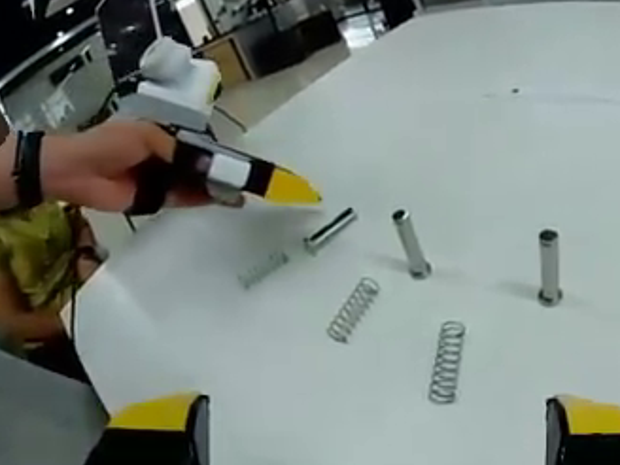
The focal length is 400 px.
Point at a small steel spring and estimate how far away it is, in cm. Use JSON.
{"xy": [363, 295], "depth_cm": 31.1}
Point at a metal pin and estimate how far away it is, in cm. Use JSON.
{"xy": [418, 267], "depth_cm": 30.1}
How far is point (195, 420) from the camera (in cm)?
7.7
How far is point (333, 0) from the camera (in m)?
4.873
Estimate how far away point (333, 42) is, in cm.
485.7
